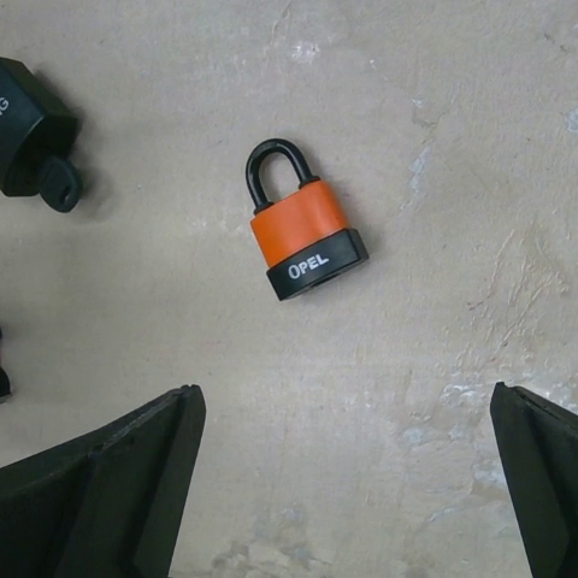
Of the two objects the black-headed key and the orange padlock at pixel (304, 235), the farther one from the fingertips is the black-headed key.
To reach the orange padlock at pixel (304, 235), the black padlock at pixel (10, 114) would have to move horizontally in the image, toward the right.
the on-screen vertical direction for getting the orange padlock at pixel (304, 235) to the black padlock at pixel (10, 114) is up
